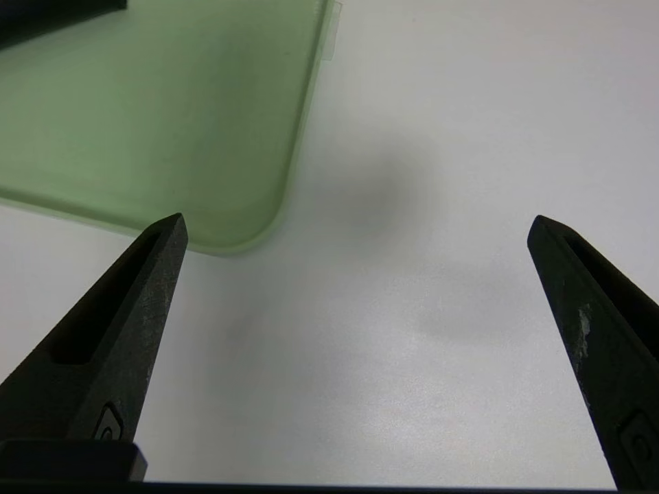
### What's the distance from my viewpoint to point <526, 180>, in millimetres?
234

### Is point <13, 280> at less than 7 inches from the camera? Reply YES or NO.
NO

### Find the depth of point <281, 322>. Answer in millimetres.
236

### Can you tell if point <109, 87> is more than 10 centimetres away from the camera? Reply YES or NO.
YES

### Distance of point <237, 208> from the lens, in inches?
9.2

